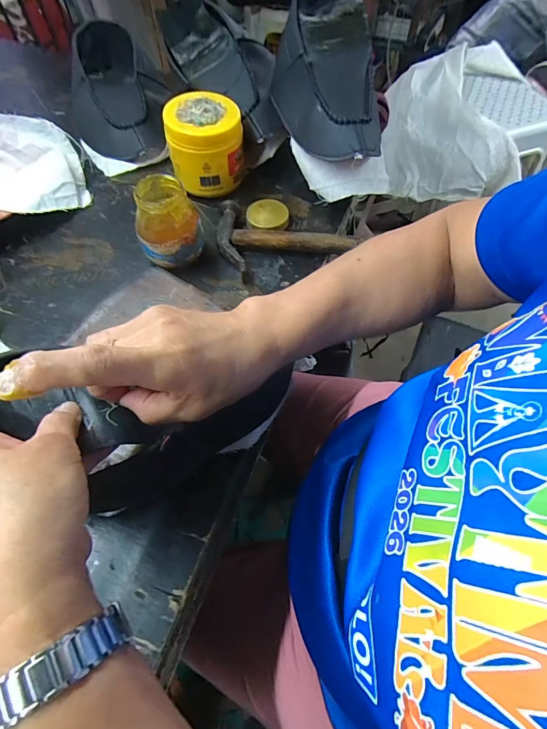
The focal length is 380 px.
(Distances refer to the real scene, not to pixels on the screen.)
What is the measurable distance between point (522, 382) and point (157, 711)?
0.732 ft

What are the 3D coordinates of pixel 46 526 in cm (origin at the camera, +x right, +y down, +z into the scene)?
(-9.7, 6.9, 16.3)

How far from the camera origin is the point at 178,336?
0.719 feet

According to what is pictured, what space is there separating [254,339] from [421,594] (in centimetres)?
16.6

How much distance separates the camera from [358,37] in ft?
1.516

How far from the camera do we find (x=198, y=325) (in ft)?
0.773

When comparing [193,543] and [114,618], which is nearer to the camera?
[114,618]

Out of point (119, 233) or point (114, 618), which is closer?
point (114, 618)

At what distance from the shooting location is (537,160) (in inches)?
36.79

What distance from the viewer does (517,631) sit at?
143 millimetres

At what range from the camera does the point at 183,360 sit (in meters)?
0.215

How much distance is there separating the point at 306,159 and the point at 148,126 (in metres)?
0.248

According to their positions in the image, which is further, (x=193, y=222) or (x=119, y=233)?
(x=119, y=233)

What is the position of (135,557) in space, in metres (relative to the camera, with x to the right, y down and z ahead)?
(-0.109, 0.152, 0.300)

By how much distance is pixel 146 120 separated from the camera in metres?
0.555

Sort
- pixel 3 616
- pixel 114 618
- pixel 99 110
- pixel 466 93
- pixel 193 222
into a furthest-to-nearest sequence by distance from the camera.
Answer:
pixel 466 93 → pixel 99 110 → pixel 193 222 → pixel 114 618 → pixel 3 616

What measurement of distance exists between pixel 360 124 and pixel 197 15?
323 millimetres

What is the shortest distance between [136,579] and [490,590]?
0.811 feet

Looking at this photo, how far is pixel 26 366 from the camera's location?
174 mm

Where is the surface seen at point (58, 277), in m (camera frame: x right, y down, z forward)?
(-0.253, -0.103, 0.448)

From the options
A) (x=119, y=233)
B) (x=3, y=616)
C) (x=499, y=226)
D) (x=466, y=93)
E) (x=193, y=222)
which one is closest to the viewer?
(x=3, y=616)

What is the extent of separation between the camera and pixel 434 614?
0.566 feet

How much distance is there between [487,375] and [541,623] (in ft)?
0.373
